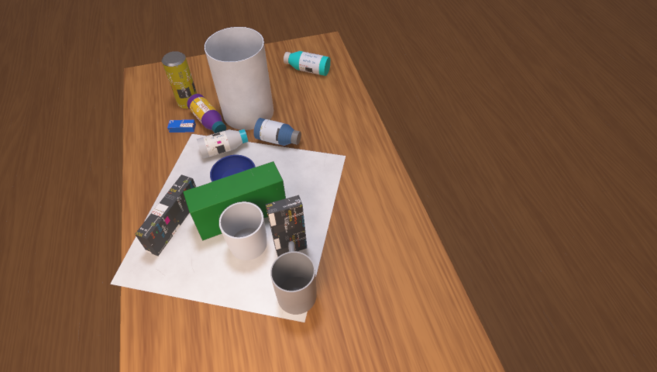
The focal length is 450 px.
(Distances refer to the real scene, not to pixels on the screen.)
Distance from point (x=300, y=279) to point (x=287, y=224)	11.1 centimetres
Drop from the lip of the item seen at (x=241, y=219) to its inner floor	7.9 centimetres
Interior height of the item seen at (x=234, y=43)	19.0 centimetres
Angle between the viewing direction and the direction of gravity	38°
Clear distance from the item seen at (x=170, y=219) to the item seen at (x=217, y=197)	2.1 centimetres
